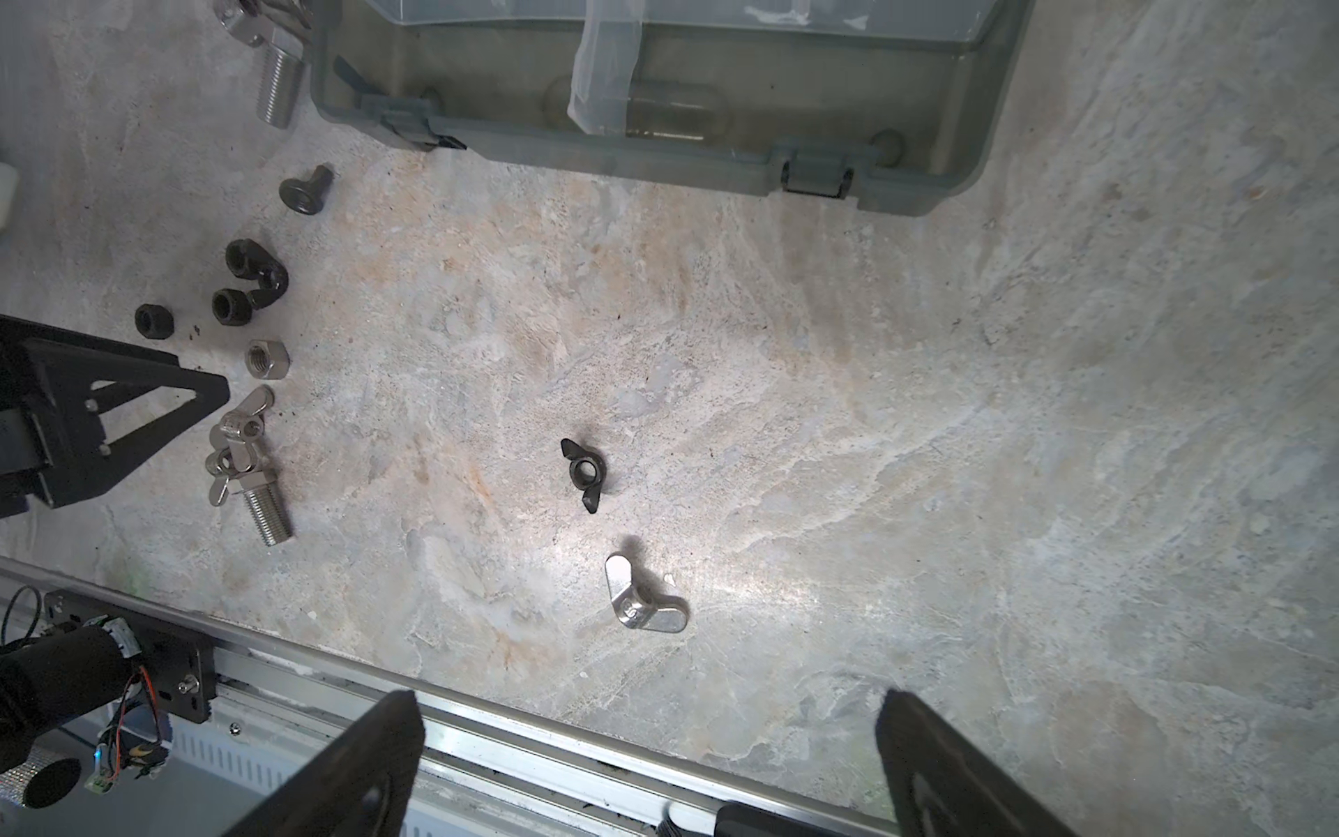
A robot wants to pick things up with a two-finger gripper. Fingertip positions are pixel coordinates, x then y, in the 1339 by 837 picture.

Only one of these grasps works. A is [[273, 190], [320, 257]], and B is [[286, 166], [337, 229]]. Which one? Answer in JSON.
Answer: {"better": "B", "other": "slips"}

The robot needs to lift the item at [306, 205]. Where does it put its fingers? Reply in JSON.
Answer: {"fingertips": [[287, 169], [338, 222]]}

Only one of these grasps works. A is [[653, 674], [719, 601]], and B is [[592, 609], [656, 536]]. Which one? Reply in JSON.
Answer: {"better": "B", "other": "slips"}

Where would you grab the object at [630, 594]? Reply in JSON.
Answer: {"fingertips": [[602, 638], [676, 552]]}

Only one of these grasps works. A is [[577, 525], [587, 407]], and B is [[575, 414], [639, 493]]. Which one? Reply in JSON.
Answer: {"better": "A", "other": "slips"}

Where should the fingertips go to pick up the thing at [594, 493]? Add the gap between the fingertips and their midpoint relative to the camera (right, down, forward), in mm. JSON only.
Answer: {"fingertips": [[580, 409], [607, 528]], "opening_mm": 64, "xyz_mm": [-29, 10, 262]}

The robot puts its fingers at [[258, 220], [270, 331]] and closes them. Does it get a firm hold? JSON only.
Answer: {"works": true}

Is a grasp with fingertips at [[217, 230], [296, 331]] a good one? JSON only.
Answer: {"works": true}

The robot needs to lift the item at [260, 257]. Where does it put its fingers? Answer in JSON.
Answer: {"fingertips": [[225, 219], [296, 328]]}

